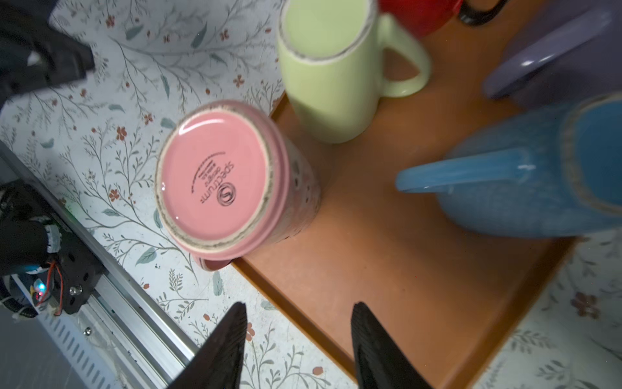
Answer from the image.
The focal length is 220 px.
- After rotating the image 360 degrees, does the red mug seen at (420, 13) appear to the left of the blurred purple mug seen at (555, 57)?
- Yes.
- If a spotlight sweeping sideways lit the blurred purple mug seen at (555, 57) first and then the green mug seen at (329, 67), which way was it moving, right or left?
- Left.
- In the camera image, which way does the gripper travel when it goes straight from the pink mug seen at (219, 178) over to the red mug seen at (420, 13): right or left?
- Right.
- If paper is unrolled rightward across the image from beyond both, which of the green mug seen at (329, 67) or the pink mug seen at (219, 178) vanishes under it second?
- The green mug.
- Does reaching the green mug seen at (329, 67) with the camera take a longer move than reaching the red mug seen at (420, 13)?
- No.
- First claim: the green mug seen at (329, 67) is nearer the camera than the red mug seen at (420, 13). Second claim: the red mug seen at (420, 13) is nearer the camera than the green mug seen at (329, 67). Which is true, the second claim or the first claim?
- The first claim.
